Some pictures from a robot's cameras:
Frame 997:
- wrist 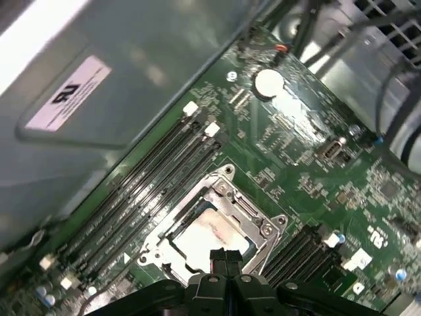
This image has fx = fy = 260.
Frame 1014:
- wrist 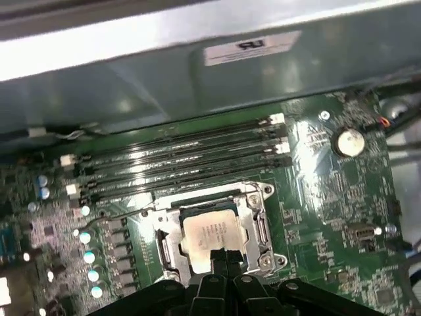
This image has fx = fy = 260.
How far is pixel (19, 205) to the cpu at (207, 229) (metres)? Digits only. 0.145
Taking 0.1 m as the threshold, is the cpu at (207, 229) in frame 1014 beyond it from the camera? yes
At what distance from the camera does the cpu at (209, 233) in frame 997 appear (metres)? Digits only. 0.191
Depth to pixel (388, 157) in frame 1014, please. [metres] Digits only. 0.198
